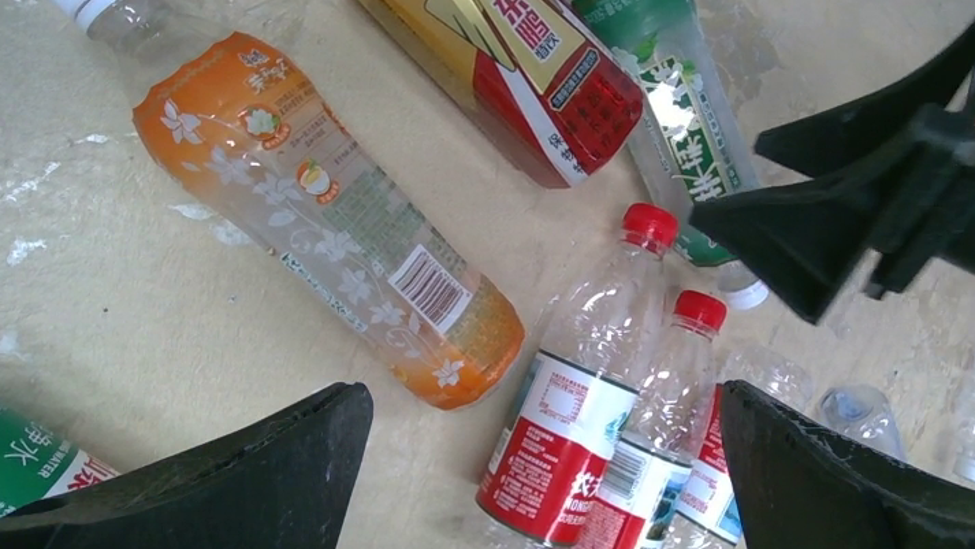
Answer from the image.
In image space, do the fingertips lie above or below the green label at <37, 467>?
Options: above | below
above
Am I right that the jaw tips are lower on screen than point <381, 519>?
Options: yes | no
no
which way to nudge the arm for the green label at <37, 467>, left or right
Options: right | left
left
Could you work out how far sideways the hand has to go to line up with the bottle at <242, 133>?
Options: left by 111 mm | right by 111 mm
left by 111 mm
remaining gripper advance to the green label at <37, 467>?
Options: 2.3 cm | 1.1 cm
1.1 cm
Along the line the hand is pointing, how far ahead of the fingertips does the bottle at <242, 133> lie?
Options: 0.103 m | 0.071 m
0.103 m
